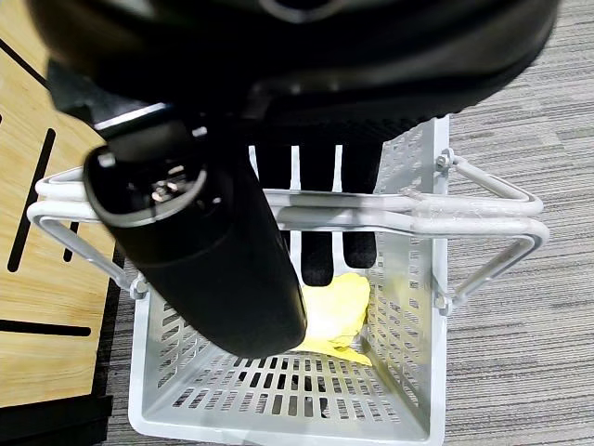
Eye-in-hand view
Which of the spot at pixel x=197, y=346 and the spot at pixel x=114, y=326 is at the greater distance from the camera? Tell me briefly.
The spot at pixel x=114, y=326, by depth.
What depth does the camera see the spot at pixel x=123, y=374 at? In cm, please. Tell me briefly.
About 60.8 centimetres.
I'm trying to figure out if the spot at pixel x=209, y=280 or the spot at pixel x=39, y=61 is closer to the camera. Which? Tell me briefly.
The spot at pixel x=209, y=280, by the look of it.
